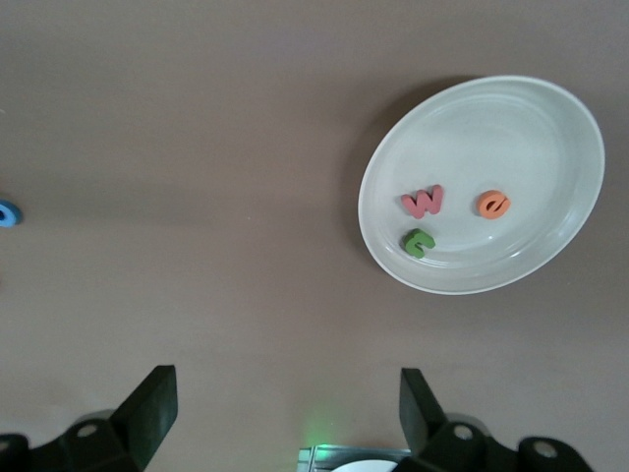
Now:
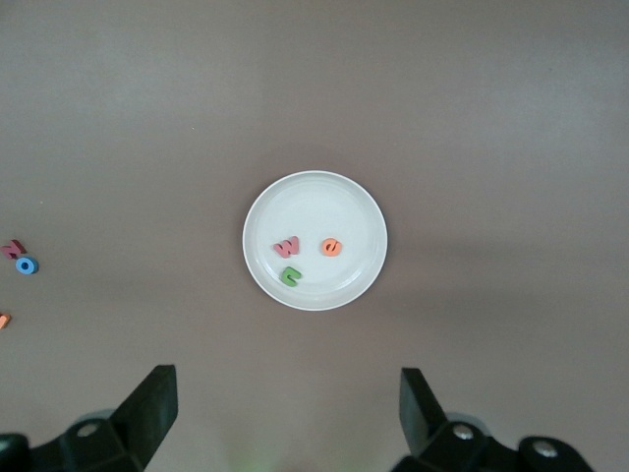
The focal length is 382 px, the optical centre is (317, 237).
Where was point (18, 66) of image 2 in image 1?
out of view
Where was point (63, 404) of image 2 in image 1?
[91, 377]
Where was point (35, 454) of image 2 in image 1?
on the gripper
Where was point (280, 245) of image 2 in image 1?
[413, 198]
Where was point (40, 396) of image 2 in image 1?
[60, 369]
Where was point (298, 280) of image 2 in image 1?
[428, 249]
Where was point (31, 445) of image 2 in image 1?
on the gripper
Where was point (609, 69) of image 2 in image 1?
out of view
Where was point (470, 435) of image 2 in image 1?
on the gripper
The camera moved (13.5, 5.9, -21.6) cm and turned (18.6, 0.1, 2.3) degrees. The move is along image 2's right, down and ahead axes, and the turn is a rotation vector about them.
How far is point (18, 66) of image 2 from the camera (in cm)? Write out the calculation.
In image 1: out of view, so can't triangulate
Estimated depth ≈ 48.8 cm
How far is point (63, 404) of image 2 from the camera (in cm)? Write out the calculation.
In image 1: (91, 377)
Lens distortion: small
With the camera's turn undone = (91, 377) rotated by (-18.6, -0.1, -2.3) degrees = (53, 556)
Disparity in y = 556 - 404 = 152 px
Pixels from centre = 556 - 237 = 319 px
Depth = (focal length · move down - pixels from centre · move ahead) / disparity = (382 · 5.9 - 319 · (-21.6)) / 152 = (2253.8 - (-6890.4)) / 152 = 9144.2 / 152 = 60.2 cm
